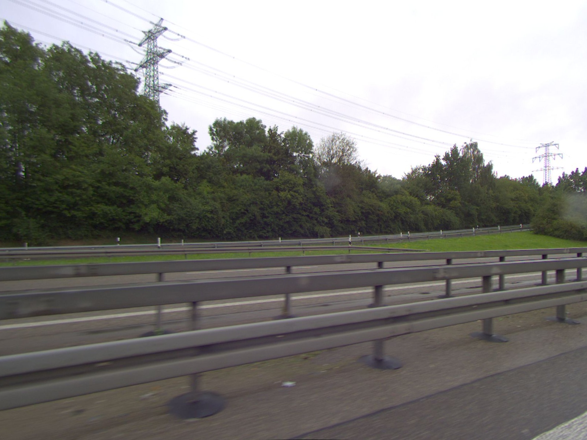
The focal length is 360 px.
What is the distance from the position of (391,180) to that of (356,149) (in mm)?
10518

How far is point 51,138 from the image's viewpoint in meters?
30.4

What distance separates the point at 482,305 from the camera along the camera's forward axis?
4.44 meters

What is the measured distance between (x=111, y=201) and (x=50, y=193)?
22983 mm

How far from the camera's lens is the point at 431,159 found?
2860 inches

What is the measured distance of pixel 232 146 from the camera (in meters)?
45.4

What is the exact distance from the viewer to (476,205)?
6734cm

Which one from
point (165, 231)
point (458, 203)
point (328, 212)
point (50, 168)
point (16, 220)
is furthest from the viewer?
point (458, 203)

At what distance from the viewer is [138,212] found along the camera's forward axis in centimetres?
3380

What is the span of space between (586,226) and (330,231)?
1578 inches

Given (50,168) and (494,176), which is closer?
(50,168)

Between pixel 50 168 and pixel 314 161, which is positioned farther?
pixel 314 161

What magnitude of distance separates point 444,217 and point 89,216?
54.9 metres

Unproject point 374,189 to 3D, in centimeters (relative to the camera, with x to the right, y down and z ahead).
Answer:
(1271, -452, 5596)

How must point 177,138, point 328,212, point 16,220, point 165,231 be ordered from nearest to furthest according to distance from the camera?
point 16,220 → point 165,231 → point 177,138 → point 328,212

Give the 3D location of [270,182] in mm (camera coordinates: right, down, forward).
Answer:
(-2803, -4373, 43966)

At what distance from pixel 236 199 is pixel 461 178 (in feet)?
163

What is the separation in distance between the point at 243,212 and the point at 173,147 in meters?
9.64

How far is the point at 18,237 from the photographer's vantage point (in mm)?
12229

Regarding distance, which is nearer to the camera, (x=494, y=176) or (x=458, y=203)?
(x=458, y=203)

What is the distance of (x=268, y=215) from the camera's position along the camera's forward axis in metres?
42.0

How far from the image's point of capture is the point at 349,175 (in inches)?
1971

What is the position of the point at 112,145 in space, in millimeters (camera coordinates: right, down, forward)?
(-17199, -6862, 35403)
